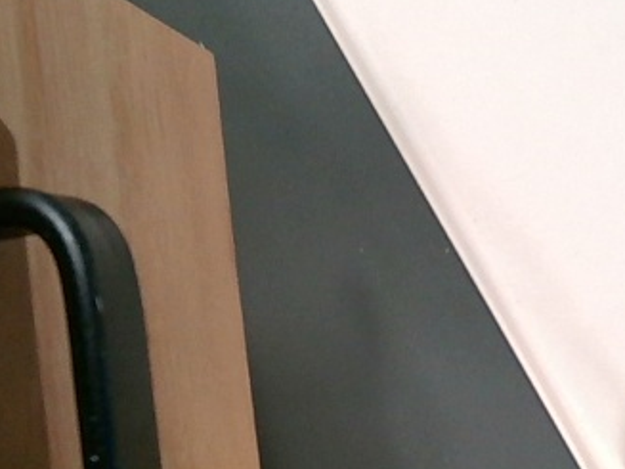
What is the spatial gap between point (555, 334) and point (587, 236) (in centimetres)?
5.1

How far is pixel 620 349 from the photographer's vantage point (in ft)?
1.108

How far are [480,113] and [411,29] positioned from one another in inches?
2.30

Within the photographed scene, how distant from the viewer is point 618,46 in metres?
0.350

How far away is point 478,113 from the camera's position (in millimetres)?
375

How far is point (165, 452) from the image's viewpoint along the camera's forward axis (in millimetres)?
197

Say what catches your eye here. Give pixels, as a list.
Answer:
- thin black wire handle (113, 433)

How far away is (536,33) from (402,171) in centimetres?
9.6

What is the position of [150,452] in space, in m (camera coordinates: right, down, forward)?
(-0.027, 0.037, 0.125)

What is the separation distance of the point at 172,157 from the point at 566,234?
20.6cm

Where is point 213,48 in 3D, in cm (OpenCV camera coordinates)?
(-5.4, -10.4, 44.3)

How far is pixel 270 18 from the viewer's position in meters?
0.429

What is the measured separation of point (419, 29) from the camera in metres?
0.392

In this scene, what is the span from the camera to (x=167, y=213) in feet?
0.734

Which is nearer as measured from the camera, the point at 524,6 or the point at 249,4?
the point at 524,6

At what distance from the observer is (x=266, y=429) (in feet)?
1.366

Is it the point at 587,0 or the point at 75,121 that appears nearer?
the point at 75,121

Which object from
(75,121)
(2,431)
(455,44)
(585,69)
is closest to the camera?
(2,431)
